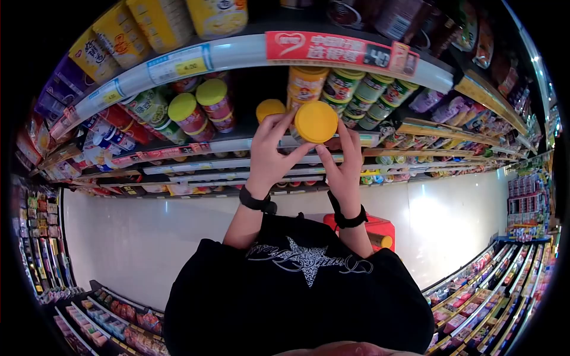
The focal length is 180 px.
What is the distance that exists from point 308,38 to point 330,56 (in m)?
0.035

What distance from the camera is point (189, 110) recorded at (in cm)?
30.0

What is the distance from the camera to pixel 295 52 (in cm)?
16.9

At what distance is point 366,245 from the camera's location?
1.129 ft

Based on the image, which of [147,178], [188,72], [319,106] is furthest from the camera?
[147,178]

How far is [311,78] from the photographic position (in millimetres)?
260

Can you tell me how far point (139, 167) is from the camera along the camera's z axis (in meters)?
0.576

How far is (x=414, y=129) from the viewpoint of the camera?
392 mm

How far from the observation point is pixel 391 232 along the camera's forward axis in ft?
3.039

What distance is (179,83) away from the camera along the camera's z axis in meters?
0.274

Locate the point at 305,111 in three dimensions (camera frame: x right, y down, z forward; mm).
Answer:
(24, -100, 256)

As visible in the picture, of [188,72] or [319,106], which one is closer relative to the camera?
[188,72]

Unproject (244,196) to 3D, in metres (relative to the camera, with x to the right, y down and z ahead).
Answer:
(-0.078, 0.031, 0.311)

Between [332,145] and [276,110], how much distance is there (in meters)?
0.148

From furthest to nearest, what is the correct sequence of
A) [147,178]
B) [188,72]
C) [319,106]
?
[147,178] > [319,106] > [188,72]

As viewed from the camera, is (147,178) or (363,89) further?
(147,178)

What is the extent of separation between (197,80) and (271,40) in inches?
9.11

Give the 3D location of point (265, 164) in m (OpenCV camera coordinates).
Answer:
(-0.037, -0.022, 0.276)

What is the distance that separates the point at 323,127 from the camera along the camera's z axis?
0.856 ft

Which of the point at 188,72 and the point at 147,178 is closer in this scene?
the point at 188,72

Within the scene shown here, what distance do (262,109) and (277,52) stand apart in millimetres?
212

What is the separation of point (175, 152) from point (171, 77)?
30.6 centimetres

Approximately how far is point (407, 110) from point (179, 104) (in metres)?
0.506
